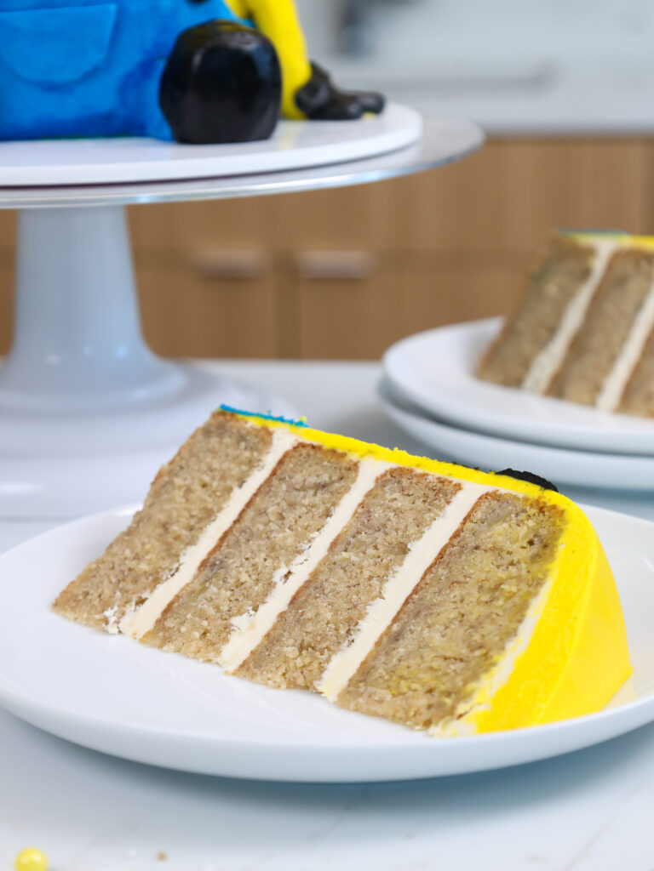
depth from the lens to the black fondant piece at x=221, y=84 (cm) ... 69.0
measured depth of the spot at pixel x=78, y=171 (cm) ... 62.2
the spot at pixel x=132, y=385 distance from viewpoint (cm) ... 77.0
